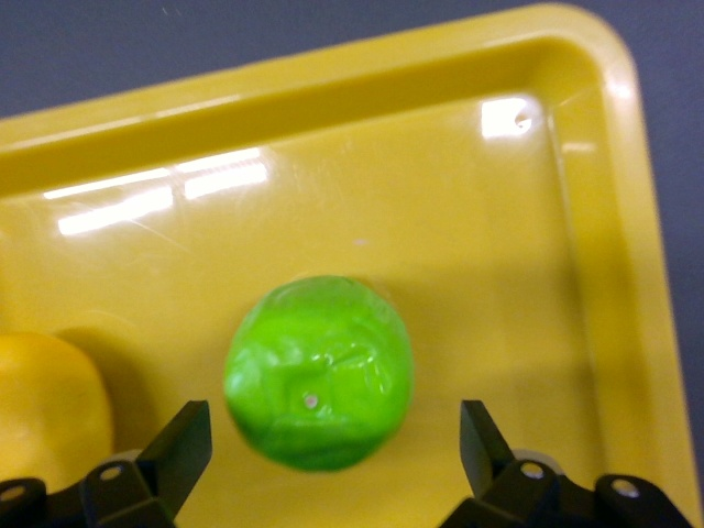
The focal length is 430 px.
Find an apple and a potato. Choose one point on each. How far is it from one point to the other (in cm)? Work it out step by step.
Apple: pixel (319, 372), depth ≈ 13.8 cm
Potato: pixel (45, 408), depth ≈ 16.1 cm
Gap in the image plane ≈ 10.9 cm
Depth gap = 16.1 − 13.8 = 2.3 cm
Straight-line distance = √(gap in the image plane² + depth gap²) = √(10.9² + 2.3²) = 11.1 cm
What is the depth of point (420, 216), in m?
0.202
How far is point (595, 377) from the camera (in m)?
0.204
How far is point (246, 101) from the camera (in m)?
0.174
